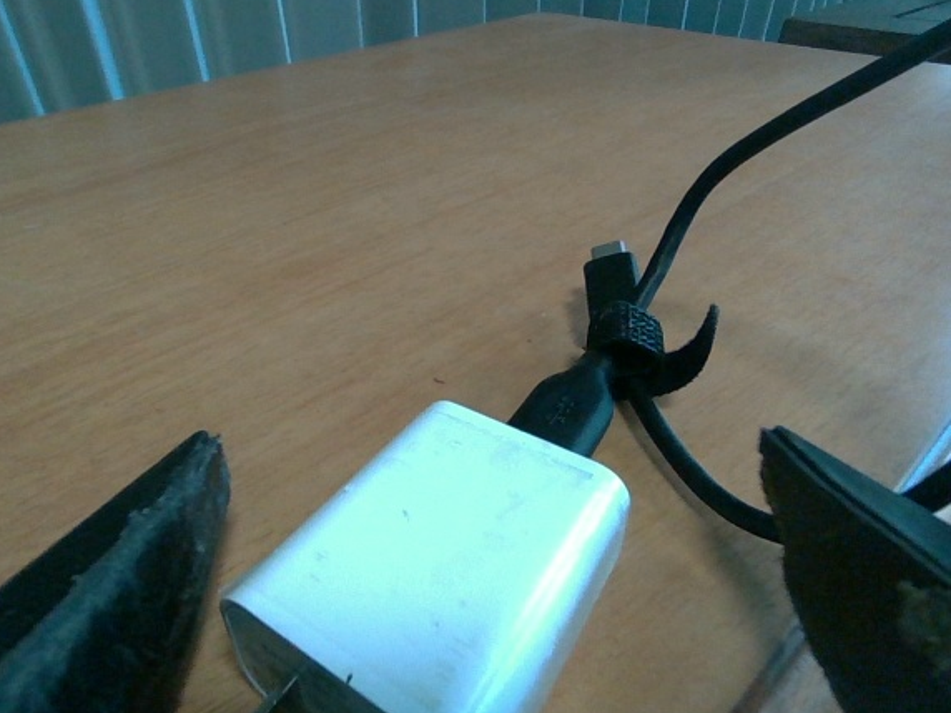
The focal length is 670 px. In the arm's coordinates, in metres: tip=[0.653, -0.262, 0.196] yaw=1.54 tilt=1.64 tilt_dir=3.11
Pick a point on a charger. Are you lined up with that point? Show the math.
Charger: at (436, 592)
Going straight down, the gripper lands at: (479, 528)
Error right in the picture ≈ -0.008 m
Error up in the picture ≈ -0.011 m
Picture right, in the arm's axes = (cos(yaw), sin(yaw)) = (cos(1.54), sin(1.54)) = (0.031, 1.000)
Picture up, in the arm's axes = (-sin(yaw), cos(yaw)) = (-1.000, 0.031)
Move = error right × picture right + error up × picture up = -0.008 × (0.031, 1.000) + (-0.011) × (-1.000, 0.031) = (0.011, -0.008) m
New position = tip + move = (0.653, -0.262) + (0.011, -0.008) = (0.664, -0.270) m
Length of the move = √(0.011² + (-0.008)²) = 0.014 m
Lined up (within 0.02 m)? 0.014 < 0.02, so yes
